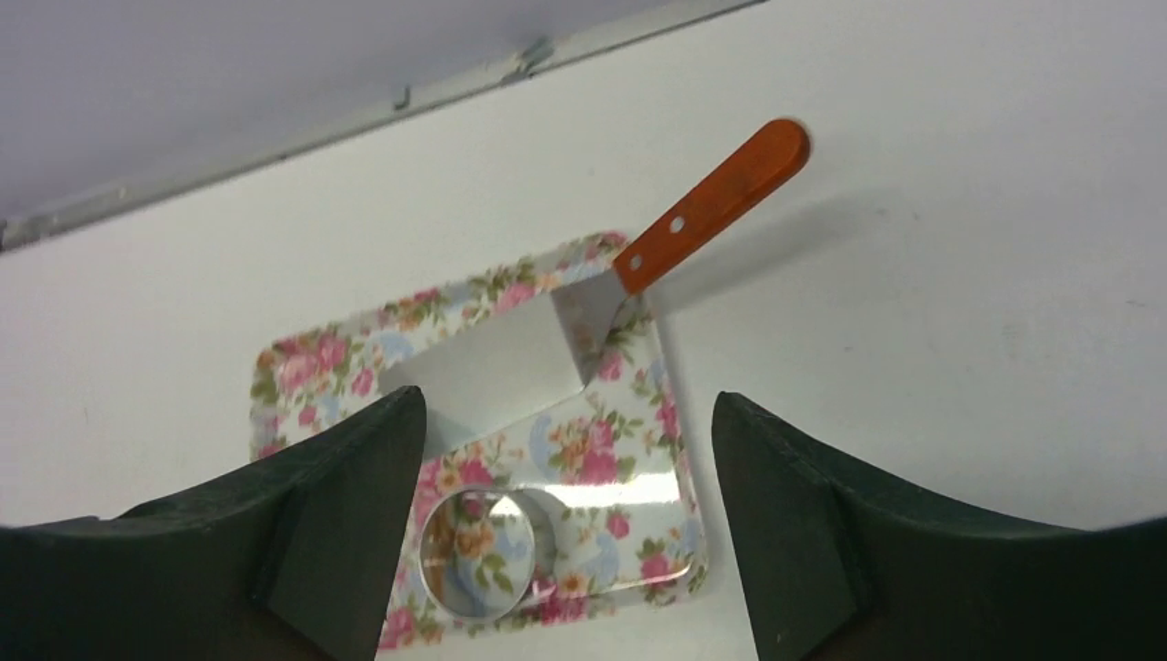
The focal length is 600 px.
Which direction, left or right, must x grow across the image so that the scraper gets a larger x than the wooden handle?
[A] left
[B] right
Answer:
A
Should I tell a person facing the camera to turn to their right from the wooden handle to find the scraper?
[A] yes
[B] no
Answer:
A
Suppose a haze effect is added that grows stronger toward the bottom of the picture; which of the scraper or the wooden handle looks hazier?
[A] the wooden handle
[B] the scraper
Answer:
B
